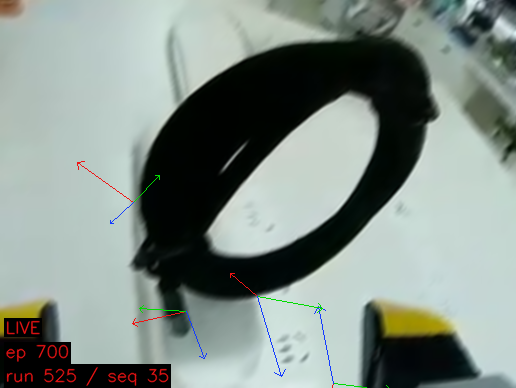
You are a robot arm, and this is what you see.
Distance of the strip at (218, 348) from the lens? 0.124 m
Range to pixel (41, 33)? 0.311 m
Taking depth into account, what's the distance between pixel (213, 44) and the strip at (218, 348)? 0.412 m
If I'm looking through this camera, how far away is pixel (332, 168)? 0.373 m
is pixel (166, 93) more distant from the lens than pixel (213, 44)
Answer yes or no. no
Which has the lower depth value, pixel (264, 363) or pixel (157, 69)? pixel (264, 363)
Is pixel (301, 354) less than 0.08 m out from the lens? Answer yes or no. no
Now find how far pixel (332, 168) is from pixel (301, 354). 0.224 m
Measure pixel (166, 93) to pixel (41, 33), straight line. 0.167 m
